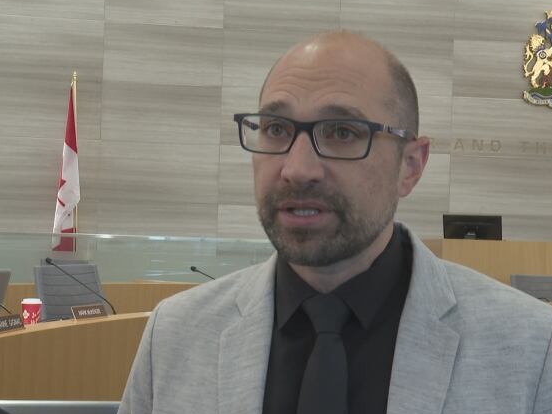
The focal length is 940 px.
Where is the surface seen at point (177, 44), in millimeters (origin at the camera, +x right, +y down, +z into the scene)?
(-1116, -1842, 10615)

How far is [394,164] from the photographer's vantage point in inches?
50.9

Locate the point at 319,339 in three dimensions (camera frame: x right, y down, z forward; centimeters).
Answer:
(6, 18, 125)

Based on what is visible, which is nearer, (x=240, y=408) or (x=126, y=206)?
(x=240, y=408)

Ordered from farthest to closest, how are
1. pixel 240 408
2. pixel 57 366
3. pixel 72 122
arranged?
pixel 72 122 → pixel 57 366 → pixel 240 408

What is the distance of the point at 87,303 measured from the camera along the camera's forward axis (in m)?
6.01

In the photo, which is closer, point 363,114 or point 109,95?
point 363,114

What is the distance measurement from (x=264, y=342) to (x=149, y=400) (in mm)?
191

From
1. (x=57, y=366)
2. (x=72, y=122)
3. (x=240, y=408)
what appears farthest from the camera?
(x=72, y=122)

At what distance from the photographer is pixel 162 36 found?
10569 millimetres

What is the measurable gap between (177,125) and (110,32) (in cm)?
128

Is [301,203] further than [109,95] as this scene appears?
No

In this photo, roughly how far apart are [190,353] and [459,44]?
401 inches

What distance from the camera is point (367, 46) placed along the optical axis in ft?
4.29

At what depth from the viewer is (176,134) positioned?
34.9 ft

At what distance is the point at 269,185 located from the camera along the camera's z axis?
4.13 ft

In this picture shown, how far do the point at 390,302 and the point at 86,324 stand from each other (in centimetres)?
283

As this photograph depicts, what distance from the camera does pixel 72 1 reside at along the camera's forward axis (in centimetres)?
1042

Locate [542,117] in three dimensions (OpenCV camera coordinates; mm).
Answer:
(3147, -1057, 11057)

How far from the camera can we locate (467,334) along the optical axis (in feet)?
4.06

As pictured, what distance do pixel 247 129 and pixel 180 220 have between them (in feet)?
30.8

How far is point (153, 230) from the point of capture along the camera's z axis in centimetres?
1056

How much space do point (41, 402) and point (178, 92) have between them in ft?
28.6
